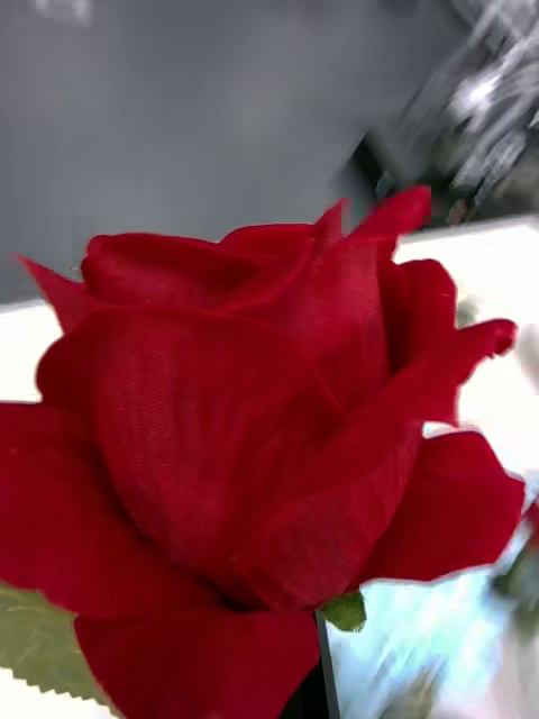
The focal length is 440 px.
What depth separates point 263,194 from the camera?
1947 millimetres

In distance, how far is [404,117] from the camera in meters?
3.110

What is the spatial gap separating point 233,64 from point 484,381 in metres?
2.439

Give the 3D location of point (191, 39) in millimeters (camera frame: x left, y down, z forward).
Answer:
(400, -1694, 2303)

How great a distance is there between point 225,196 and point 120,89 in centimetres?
64.1

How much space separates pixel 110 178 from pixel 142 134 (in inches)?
13.14

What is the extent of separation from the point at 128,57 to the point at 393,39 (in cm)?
297.7

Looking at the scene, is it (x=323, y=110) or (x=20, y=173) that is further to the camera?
(x=323, y=110)

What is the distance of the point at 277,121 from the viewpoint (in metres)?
2.306

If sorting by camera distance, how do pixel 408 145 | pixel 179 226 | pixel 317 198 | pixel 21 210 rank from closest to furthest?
pixel 21 210
pixel 179 226
pixel 317 198
pixel 408 145

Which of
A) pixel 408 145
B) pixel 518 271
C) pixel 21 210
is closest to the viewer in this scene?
pixel 518 271

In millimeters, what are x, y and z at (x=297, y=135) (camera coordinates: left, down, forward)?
(-159, -1194, 2328)

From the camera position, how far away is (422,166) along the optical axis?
2.383m

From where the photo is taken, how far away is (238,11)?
2.722 metres

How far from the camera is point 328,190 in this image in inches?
86.93

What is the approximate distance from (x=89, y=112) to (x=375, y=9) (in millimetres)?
3708

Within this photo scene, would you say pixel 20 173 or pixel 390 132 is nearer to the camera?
pixel 20 173

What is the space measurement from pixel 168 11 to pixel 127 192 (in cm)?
146.7

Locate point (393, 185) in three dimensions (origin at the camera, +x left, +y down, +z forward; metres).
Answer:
(-0.620, -0.854, 2.152)

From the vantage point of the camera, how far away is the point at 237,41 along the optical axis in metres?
2.531

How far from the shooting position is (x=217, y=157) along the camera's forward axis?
192.2 centimetres

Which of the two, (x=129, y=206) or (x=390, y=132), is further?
(x=390, y=132)

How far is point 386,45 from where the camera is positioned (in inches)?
146.75
